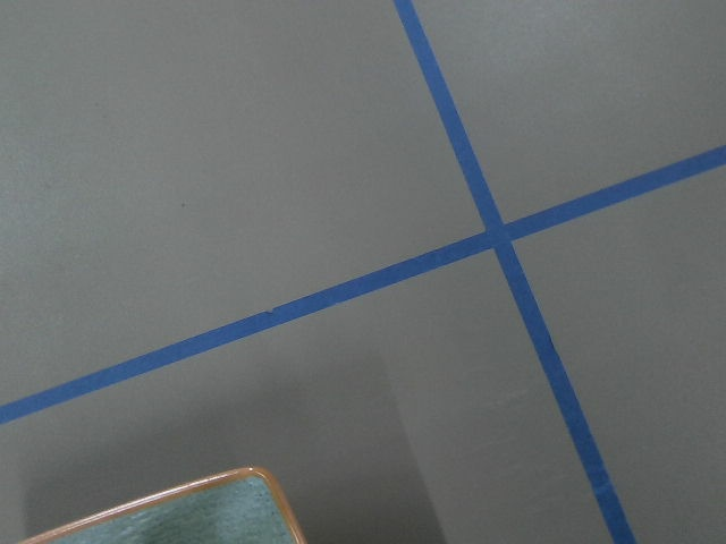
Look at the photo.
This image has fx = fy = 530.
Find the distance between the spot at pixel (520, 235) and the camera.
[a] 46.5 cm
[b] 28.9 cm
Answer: b
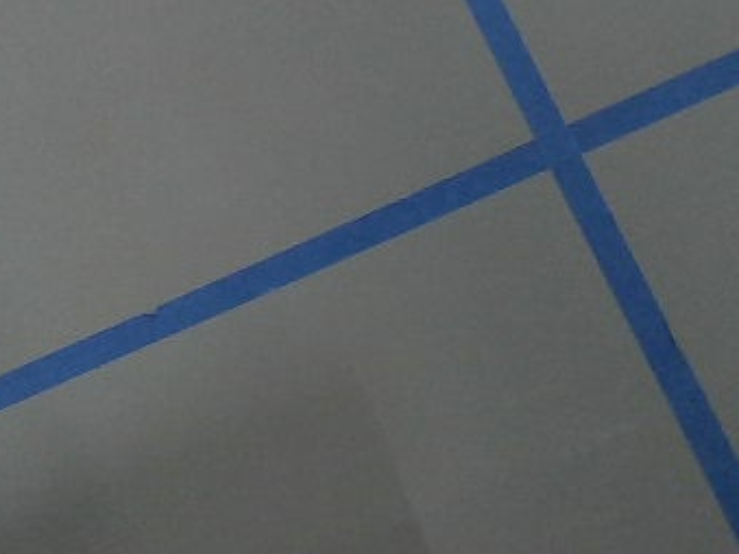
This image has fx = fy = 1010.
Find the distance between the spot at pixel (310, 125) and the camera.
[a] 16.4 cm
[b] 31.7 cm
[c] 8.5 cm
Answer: b
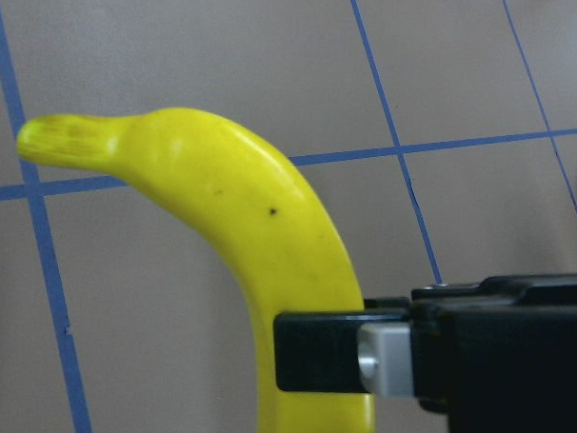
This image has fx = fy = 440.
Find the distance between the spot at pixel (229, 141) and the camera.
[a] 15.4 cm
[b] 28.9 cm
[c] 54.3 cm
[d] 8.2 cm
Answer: a
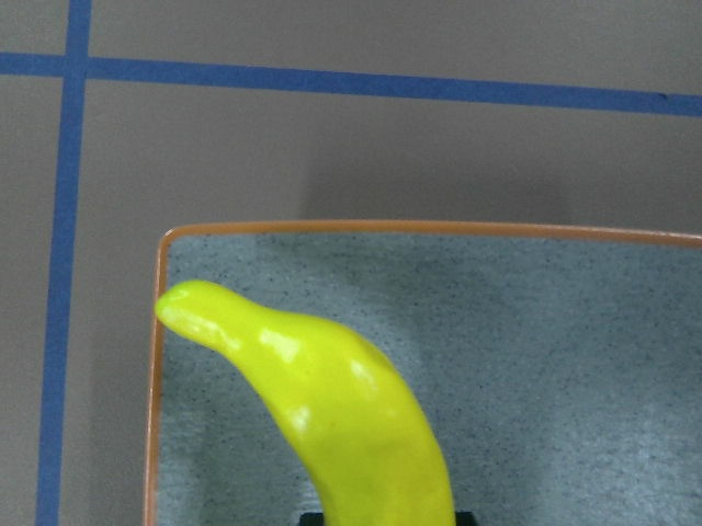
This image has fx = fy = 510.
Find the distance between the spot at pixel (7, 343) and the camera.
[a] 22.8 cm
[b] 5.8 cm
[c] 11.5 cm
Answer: a
